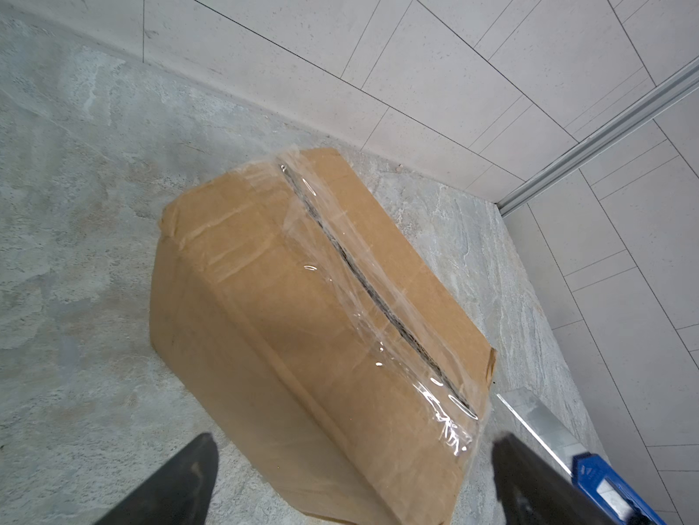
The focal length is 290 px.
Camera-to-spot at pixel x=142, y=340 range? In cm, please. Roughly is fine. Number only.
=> 23
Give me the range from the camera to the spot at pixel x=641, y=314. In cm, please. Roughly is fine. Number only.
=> 56
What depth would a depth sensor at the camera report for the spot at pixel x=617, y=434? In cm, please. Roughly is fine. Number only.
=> 56
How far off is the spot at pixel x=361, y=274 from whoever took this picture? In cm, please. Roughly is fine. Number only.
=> 16
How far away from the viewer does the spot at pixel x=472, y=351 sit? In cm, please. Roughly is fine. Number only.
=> 18
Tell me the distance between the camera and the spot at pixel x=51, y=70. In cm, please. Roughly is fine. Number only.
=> 29
